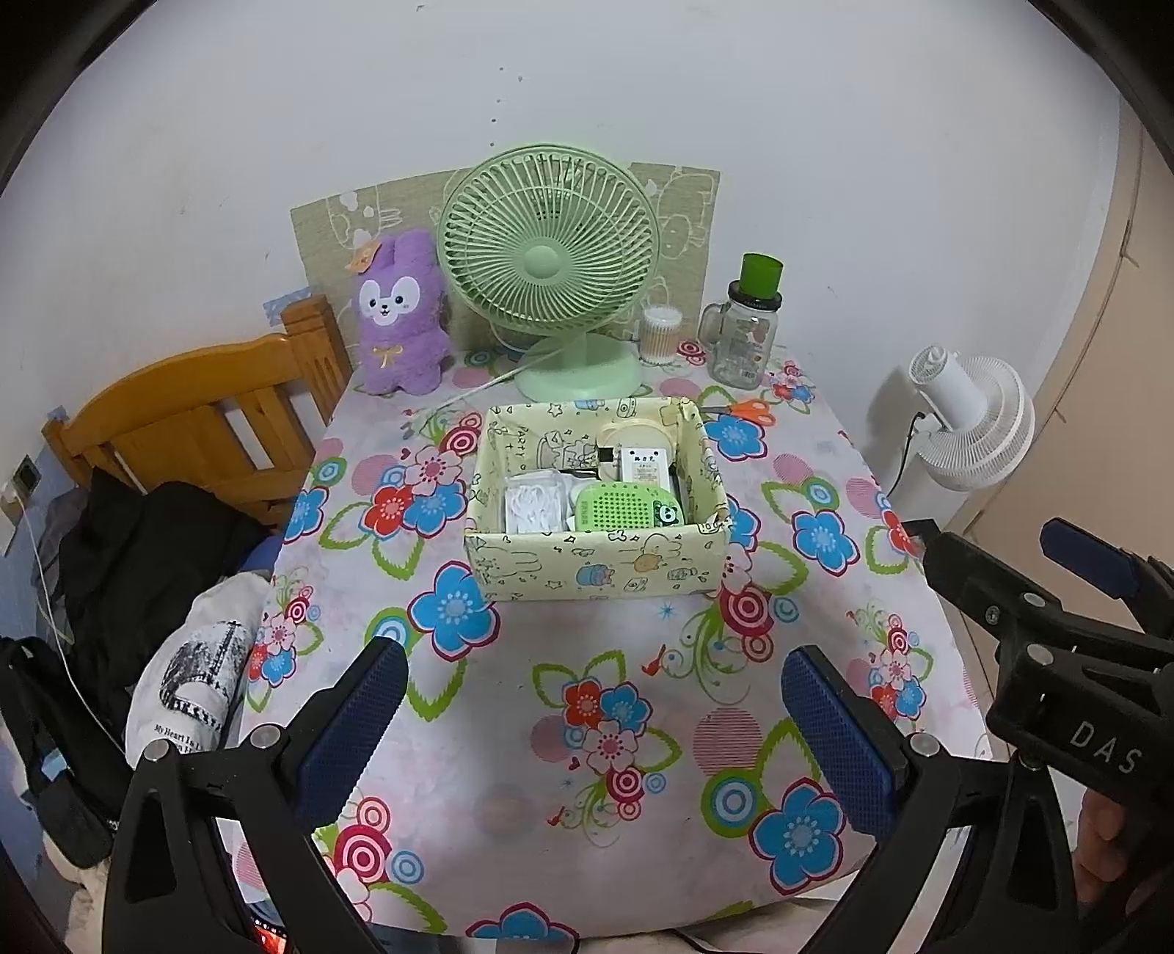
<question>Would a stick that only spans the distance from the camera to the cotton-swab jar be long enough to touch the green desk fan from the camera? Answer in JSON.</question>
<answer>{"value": "yes"}</answer>
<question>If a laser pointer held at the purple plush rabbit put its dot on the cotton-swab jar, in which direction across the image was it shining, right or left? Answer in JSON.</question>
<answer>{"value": "right"}</answer>
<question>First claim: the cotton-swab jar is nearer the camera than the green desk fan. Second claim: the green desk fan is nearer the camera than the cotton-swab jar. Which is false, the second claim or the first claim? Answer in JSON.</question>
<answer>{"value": "the first claim"}</answer>
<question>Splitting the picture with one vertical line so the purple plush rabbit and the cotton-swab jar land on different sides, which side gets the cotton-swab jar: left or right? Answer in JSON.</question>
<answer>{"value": "right"}</answer>
